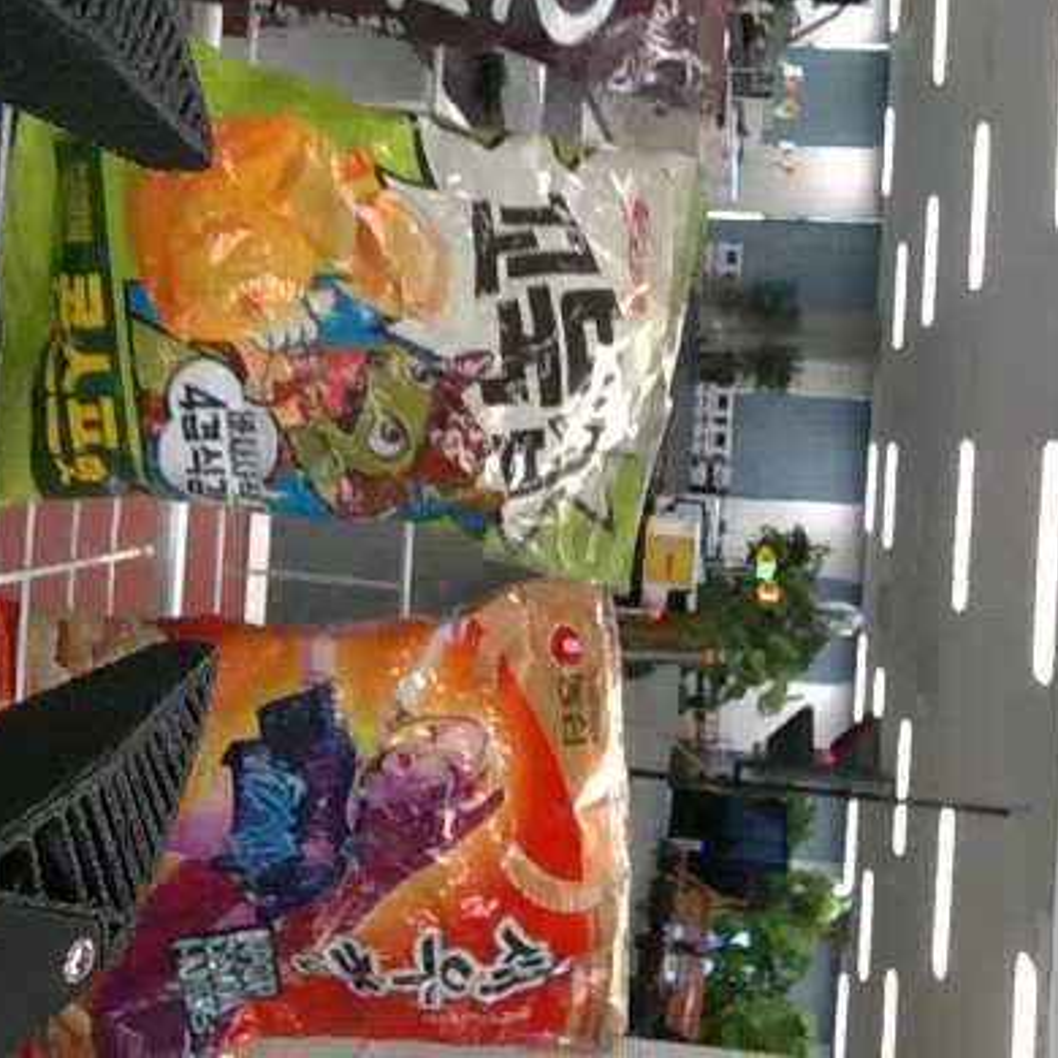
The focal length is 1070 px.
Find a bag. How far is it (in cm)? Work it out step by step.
Pixel: (386, 313)
Edge pixels: (0, 267), (673, 353)
Apparent span = √((673 − 0)² + (353 − 267)²) = 678 px
Physical span ≈ 22.6 cm
Depth = focal length × physical span / apparent span = 1070 × 22.6 / 678 = 35.7 cm
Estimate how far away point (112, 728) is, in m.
0.13
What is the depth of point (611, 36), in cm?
39.3
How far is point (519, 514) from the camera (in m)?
0.38
